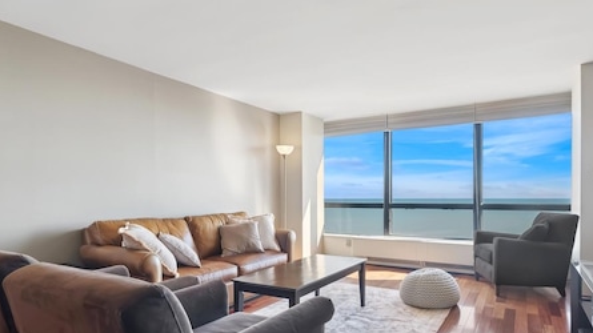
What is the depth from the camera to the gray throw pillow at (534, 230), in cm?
361.1
